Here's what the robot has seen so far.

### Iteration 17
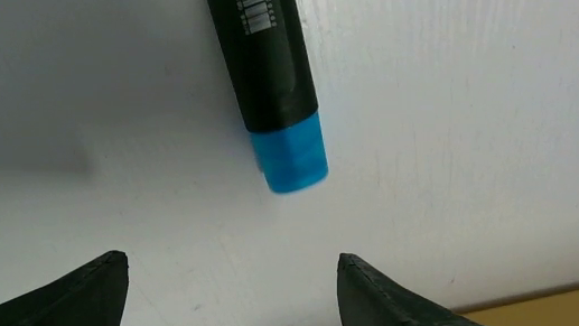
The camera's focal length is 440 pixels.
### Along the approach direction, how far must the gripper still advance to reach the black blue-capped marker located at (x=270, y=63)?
The black blue-capped marker located at (x=270, y=63): 4.6 centimetres.

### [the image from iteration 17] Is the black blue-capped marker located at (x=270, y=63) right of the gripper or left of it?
For the black blue-capped marker located at (x=270, y=63), it's right.


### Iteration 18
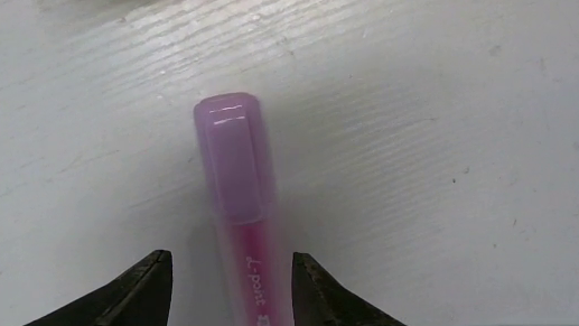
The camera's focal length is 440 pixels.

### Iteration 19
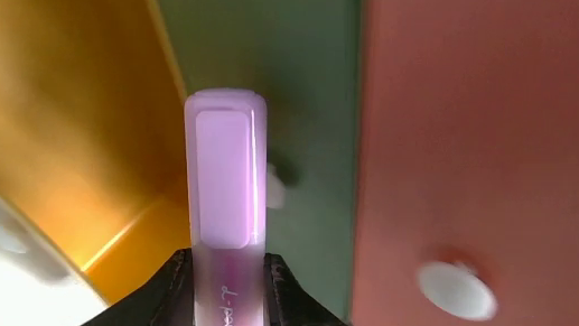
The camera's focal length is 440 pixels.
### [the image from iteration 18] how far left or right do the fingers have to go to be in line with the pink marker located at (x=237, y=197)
It comes to 0.2 centimetres to the right.

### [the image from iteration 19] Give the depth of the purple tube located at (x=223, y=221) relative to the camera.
I'd estimate 13.3 centimetres.

